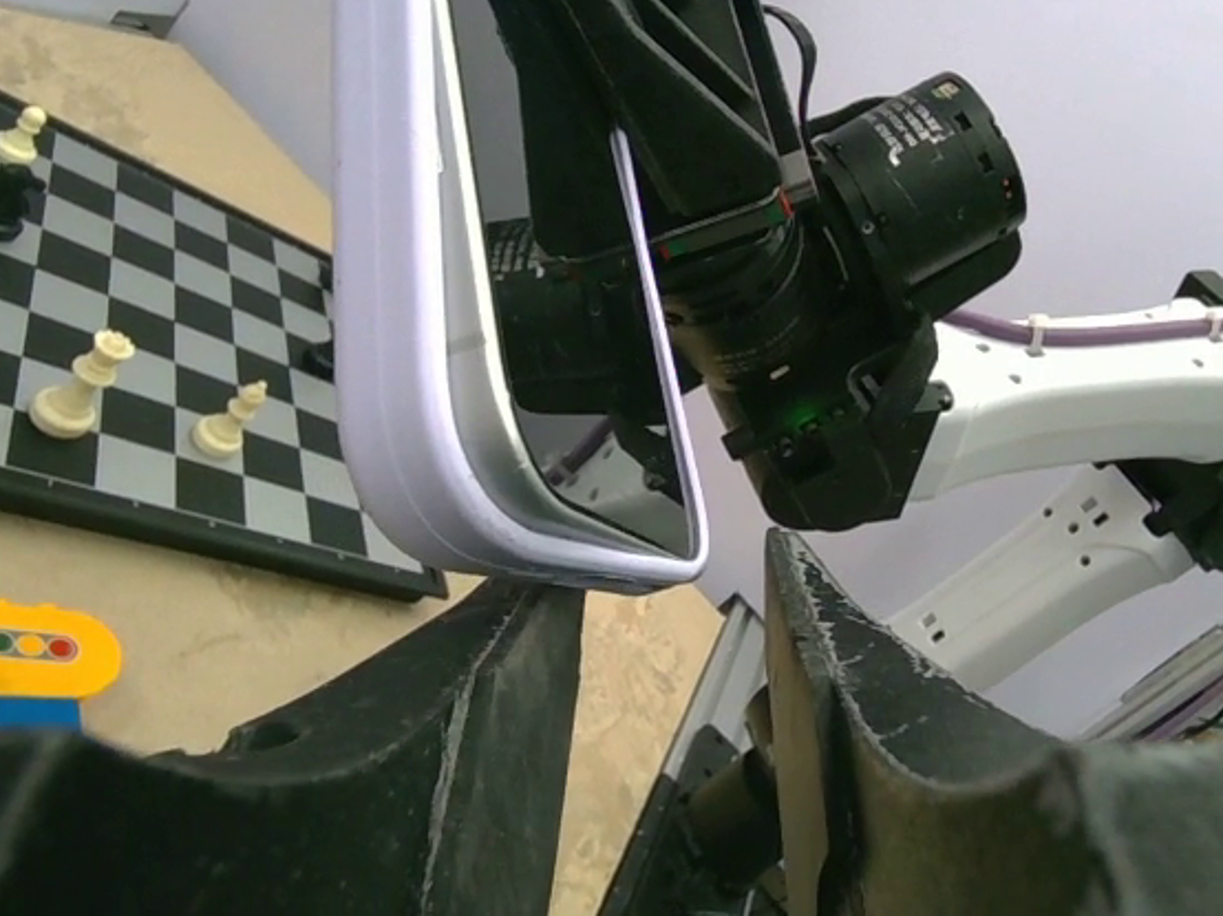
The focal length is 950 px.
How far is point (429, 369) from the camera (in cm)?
8.4
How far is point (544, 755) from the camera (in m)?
0.121
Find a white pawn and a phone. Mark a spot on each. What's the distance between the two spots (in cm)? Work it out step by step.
White pawn: at (62, 409), depth ≈ 42.2 cm
Phone: at (511, 491), depth ≈ 9.1 cm
Gap in the image plane ≈ 27.7 cm
Depth gap = 42.2 − 9.1 = 33.1 cm
Distance = √(gap in the image plane² + depth gap²) = √(27.7² + 33.1²) = 43.2 cm
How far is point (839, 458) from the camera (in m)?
0.322
